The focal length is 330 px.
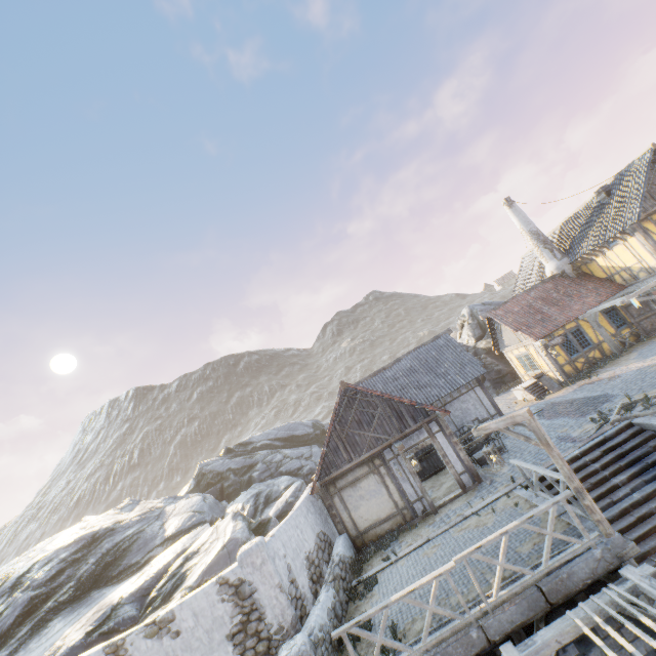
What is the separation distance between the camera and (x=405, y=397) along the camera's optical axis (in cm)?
1877

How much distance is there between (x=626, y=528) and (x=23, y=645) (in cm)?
2231

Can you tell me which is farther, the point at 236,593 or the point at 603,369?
the point at 603,369

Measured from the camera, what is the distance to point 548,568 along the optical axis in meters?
6.89

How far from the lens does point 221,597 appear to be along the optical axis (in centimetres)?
825

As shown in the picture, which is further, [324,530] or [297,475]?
[297,475]

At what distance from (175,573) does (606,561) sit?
14713mm

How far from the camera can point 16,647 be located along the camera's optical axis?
1326 centimetres

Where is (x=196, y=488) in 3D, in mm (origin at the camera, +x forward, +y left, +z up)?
(29203, 11727, -14282)

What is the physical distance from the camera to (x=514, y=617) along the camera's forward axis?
6.70 metres

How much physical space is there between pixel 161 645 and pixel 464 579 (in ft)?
25.3

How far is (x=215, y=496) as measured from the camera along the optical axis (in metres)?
27.3

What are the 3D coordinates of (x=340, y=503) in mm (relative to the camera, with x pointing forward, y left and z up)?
(12977, -507, -6955)

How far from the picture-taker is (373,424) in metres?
13.3

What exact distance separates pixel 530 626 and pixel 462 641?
1.46 meters

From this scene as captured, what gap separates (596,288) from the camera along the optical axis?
20188mm

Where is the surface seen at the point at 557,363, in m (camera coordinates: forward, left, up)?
(19.02, -13.28, -2.05)

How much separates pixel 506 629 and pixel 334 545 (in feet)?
22.0

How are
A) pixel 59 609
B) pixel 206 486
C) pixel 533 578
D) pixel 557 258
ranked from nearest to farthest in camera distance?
1. pixel 533 578
2. pixel 59 609
3. pixel 557 258
4. pixel 206 486

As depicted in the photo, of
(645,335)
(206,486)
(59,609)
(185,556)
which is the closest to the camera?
(185,556)

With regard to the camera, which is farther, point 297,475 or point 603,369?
point 297,475

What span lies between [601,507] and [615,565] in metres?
3.24

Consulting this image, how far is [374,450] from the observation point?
13.0m
